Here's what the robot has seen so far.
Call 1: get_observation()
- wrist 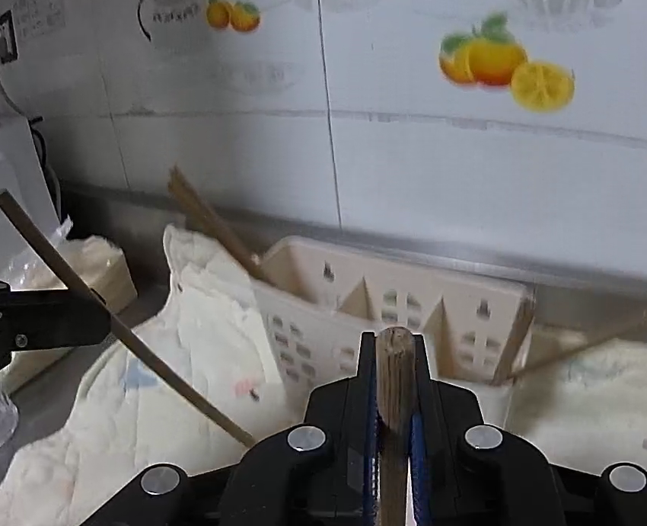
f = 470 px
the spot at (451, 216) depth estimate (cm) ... 38
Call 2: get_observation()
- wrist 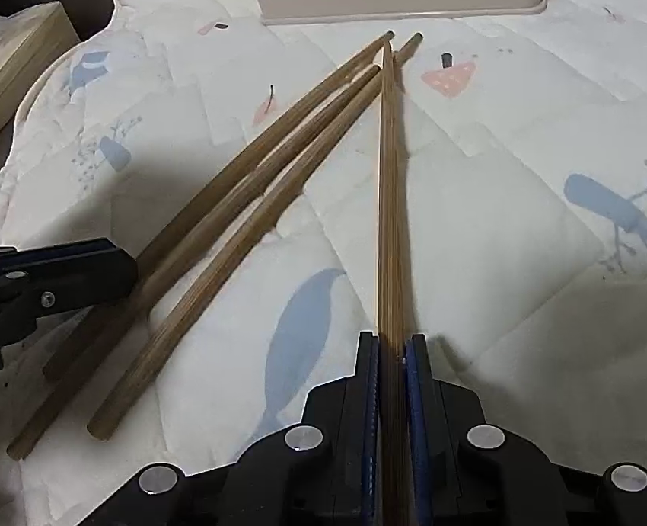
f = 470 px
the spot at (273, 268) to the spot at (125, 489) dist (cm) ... 10
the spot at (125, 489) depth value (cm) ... 7
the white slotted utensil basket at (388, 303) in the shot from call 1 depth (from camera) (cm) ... 34
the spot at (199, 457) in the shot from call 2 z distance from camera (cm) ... 13
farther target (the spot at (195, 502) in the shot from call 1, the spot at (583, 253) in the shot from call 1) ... spot at (583, 253) in the shot from call 1
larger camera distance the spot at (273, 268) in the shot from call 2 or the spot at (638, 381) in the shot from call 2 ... spot at (273, 268) in the shot from call 2
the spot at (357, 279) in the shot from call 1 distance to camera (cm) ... 35
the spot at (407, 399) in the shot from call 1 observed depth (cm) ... 10
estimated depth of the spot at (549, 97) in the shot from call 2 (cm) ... 17
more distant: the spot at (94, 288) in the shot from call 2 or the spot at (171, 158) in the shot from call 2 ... spot at (171, 158) in the shot from call 2
